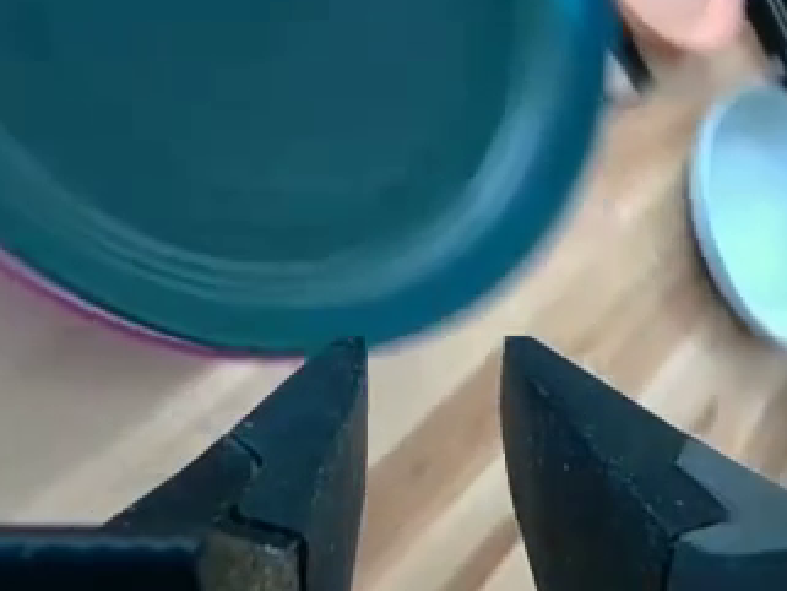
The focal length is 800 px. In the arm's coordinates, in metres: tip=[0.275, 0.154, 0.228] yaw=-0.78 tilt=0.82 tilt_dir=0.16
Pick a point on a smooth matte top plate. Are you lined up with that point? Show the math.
Smooth matte top plate: pixel (216, 15)
Where the gripper would land if it went straight down: (197, 412)
Gap right in the image ≈ -0.013 m, after correcting for the viewing angle (in raw pixels, the point is right of the landing spot)
Gap up in the image ≈ 0.086 m
Image right, in the arm's axes = (cos(yaw), sin(yaw)) = (cos(-0.78), sin(-0.78)) = (0.711, -0.703)
Image up, in the arm's axes = (-sin(yaw), cos(yaw)) = (0.703, 0.711)
Move = gap right × image right + gap up × image up = -0.013 × (0.711, -0.703) + 0.086 × (0.703, 0.711) = (0.051, 0.070) m
New position = tip + move = (0.275, 0.154) + (0.051, 0.070) = (0.326, 0.224) m
Distance to move = √(0.051² + 0.070²) = 0.087 m
Lined up (within 0.02 m)? 0.087 ≥ 0.02, so no
